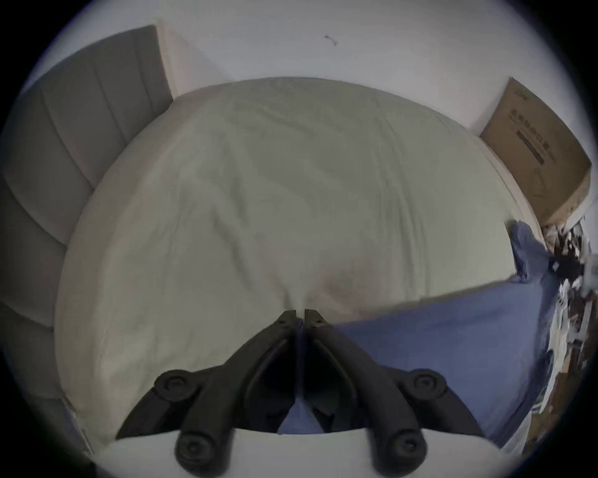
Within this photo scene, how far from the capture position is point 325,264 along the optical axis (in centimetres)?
14.5

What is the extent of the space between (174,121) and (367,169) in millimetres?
431

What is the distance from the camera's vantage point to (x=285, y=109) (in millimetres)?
282

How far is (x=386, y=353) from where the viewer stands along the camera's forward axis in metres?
0.13

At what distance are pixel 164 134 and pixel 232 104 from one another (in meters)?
0.17

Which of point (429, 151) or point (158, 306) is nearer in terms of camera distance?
point (158, 306)

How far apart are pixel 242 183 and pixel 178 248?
9.6 centimetres

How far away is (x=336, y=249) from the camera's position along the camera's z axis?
0.496ft

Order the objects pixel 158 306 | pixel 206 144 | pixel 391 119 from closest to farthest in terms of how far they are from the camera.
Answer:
pixel 158 306
pixel 206 144
pixel 391 119

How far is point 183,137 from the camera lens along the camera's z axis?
0.788 ft

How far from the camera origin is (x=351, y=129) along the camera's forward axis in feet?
0.83

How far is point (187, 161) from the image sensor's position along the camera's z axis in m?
0.20

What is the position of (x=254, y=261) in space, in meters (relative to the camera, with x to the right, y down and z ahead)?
(-0.037, 0.018, 0.144)

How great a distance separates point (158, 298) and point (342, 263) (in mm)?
170

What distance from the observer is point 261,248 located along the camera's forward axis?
14.9 centimetres

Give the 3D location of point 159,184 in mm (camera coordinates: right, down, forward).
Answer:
(-192, -77, 186)

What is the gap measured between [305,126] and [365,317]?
27.7 cm

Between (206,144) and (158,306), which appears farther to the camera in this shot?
(206,144)

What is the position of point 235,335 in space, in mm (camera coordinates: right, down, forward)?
(-48, 72, 116)

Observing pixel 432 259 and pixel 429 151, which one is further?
pixel 429 151

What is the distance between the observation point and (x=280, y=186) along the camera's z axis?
182 millimetres

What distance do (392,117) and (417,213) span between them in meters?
0.30

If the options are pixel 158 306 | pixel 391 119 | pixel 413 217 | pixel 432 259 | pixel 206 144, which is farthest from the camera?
pixel 391 119
